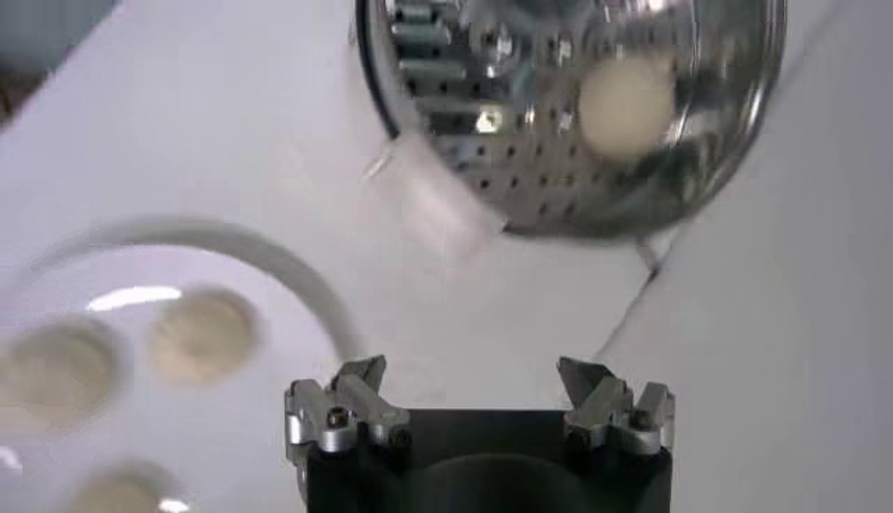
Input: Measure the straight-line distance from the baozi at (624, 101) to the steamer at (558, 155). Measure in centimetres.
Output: ~6.0 cm
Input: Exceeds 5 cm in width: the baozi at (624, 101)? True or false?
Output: True.
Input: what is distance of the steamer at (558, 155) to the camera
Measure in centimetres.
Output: Maybe 35.5 cm.
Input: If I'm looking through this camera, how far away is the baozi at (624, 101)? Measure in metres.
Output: 0.332 m.
